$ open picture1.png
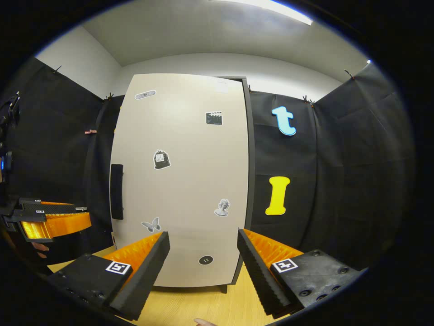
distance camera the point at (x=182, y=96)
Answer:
14.1 inches.
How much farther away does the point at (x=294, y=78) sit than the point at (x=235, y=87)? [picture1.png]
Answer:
27.0 inches.
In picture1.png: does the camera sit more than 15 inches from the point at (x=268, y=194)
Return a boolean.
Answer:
True
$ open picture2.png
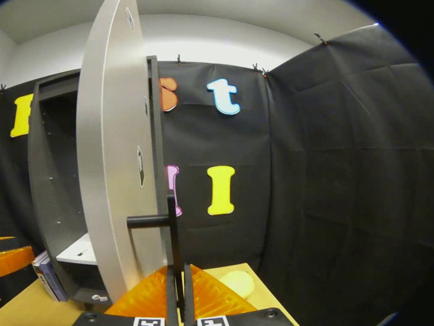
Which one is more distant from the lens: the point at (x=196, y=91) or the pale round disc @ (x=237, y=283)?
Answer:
The point at (x=196, y=91).
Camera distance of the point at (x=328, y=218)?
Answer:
29.7 inches.
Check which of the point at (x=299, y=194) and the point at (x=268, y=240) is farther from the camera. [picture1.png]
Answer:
The point at (x=299, y=194).
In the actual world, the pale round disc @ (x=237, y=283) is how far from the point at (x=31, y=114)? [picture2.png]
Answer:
36.1 inches.
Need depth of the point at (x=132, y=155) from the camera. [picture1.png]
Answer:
12.5 inches.
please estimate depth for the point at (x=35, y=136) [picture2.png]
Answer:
13.6 inches.
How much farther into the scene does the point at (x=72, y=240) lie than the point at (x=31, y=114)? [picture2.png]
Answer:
4.9 inches.
